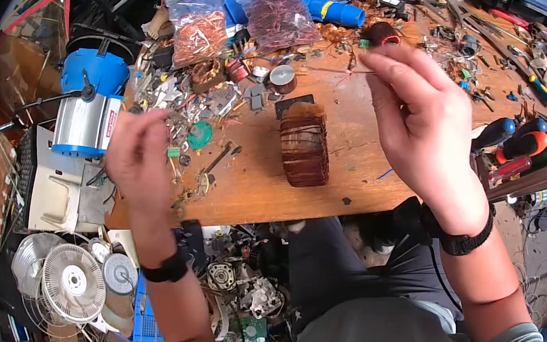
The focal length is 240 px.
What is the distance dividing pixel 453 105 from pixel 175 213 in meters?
0.558

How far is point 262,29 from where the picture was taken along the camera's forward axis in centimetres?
50.9

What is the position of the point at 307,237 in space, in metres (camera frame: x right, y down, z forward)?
(0.089, 0.181, 0.641)

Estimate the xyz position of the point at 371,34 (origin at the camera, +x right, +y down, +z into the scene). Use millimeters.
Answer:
(200, -314, 455)

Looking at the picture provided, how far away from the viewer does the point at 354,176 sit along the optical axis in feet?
1.414

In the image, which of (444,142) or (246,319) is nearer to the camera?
(444,142)

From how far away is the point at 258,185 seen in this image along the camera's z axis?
0.486 metres

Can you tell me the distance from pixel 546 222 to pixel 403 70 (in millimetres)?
1683

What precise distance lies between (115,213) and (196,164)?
33.8cm

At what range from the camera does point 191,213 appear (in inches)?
20.51

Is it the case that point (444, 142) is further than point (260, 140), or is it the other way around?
point (260, 140)

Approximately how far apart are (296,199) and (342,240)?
0.850ft

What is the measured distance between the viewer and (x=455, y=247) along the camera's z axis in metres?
0.176

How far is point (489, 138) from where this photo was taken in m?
0.239

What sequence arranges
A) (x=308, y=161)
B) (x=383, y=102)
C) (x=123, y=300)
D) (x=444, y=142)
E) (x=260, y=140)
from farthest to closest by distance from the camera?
(x=123, y=300) > (x=260, y=140) > (x=308, y=161) > (x=383, y=102) > (x=444, y=142)

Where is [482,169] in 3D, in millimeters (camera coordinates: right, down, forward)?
(322, -9, 279)

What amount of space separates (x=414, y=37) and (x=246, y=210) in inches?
22.44

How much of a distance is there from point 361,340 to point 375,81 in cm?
31.2

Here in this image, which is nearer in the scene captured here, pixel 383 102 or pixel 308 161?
pixel 383 102

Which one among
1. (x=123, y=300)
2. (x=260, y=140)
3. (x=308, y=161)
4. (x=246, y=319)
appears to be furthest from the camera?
(x=123, y=300)

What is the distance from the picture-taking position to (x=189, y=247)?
0.322 metres

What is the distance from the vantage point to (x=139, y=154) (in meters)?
0.218

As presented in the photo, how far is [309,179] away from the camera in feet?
1.206
